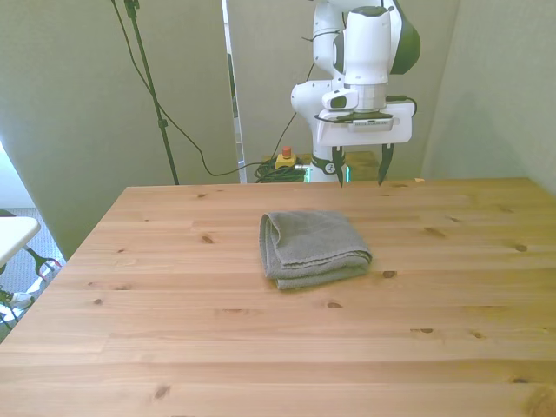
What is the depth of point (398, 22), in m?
0.727
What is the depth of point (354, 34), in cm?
62.2
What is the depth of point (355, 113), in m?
0.696
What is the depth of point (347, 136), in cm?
71.9
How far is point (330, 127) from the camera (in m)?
0.713
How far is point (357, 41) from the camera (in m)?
0.621
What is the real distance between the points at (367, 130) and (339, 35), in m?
0.204
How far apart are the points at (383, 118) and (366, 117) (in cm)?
4.2
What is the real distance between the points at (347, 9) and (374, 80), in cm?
30.3
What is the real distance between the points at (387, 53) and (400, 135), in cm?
16.6
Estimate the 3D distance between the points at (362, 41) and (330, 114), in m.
0.141
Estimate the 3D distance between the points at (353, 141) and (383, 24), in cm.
21.8
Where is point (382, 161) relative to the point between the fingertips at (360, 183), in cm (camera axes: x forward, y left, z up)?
-3.7, -3.8, 4.6
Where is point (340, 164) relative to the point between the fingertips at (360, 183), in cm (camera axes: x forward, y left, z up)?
-3.1, 5.1, 4.0
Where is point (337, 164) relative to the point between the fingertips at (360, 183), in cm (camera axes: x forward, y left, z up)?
-3.1, 5.9, 4.0
